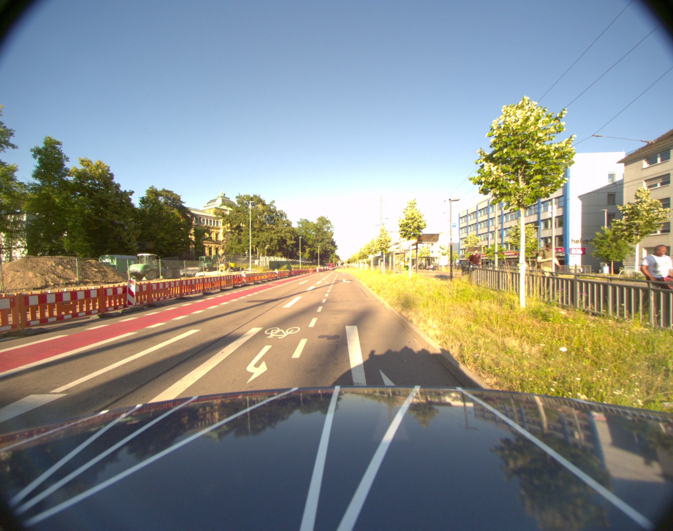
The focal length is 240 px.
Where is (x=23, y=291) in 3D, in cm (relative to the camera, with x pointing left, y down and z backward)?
(1787, 134, -1342)

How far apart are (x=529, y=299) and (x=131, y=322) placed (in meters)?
12.0

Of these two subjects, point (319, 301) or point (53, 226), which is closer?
point (319, 301)

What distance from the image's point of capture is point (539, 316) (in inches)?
217

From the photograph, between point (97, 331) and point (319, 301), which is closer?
point (97, 331)

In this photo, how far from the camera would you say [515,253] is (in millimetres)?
50490

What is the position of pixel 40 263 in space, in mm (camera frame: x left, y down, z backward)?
(19752, -298, -15719)

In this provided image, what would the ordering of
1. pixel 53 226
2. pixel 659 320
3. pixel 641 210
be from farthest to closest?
1. pixel 53 226
2. pixel 641 210
3. pixel 659 320

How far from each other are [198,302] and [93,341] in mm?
6615

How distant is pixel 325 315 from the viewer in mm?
7861

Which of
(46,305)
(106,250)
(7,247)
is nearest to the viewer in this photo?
(46,305)

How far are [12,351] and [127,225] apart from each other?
43233 mm

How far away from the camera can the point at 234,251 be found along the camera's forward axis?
2988 inches

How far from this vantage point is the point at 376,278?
21.9 m

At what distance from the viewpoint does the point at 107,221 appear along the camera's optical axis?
36.1 meters

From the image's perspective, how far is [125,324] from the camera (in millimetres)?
7776

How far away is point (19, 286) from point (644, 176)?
5905 centimetres

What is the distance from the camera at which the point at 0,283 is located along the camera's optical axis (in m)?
12.5

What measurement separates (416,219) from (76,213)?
1661 inches

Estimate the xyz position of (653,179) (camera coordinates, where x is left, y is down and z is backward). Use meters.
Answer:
(-37.65, -10.59, -28.21)

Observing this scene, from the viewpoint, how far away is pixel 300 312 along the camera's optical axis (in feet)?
28.1

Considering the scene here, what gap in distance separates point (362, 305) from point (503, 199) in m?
5.70

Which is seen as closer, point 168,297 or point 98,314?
point 98,314
